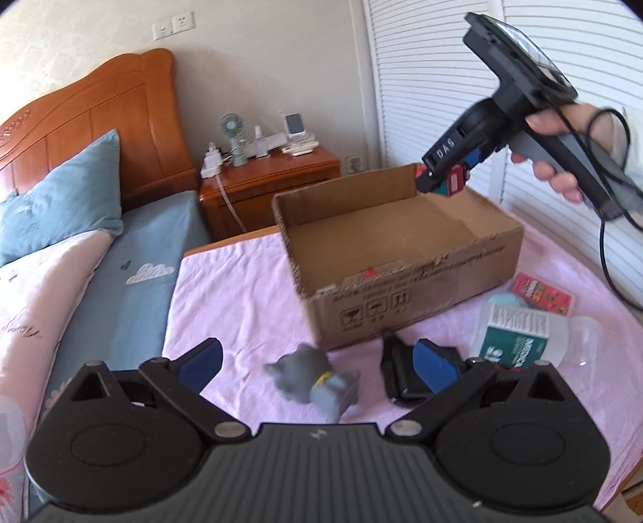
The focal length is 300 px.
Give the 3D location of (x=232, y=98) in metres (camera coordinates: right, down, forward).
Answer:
(-0.349, -0.709, 1.057)

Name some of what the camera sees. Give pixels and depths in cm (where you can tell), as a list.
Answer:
- grey toy animal [317,381]: 22.0 cm
- open cardboard box [454,277]: 26.9 cm
- red packet [542,291]: 27.6 cm
- clear plastic container [579,338]

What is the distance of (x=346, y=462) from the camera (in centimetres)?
4.9

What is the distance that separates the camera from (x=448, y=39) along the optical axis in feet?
1.982

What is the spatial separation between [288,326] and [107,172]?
928 millimetres

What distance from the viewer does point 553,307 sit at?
0.253 metres

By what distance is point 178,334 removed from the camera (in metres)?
0.333

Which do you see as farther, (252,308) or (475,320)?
(252,308)

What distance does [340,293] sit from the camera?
24.1 centimetres

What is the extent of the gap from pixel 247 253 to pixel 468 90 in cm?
73.2

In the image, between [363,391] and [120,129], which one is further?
[120,129]

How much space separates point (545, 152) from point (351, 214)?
329 millimetres

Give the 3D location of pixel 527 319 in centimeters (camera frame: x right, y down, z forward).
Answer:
(16.8, 3.9, 19.3)

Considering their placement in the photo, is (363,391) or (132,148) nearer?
(363,391)

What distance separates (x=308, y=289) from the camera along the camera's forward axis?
0.339m

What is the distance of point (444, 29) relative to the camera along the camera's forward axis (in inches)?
23.39

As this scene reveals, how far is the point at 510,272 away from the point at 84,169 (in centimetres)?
115.8

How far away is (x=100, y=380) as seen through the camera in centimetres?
7.0
